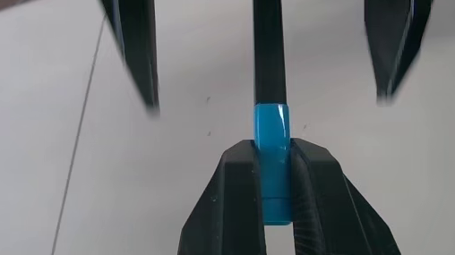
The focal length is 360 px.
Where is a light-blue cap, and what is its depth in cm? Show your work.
Location: (272, 176)
Edge pixels: (271, 104), (272, 224)
Span in pixels = √((272 − 271)² + (224 − 104)²) = 120 px
Real span ≈ 3.4 cm
Distance from the camera = focal length × real span ÷ span in pixels = 360 × 3.4 ÷ 120 = 10.2 cm
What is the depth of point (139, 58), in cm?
10.2
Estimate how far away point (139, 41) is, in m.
0.101
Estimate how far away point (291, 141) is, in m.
0.100
